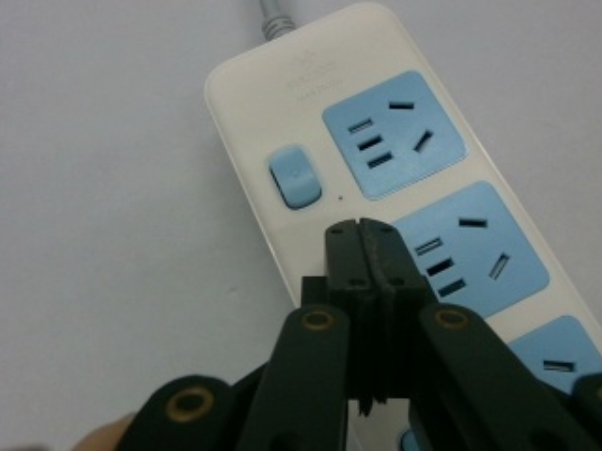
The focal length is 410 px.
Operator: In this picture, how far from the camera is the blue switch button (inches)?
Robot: 4.7 in, roughly.
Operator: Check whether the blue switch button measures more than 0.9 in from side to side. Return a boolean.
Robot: false
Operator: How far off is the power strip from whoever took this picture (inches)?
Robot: The depth is 4.9 in.
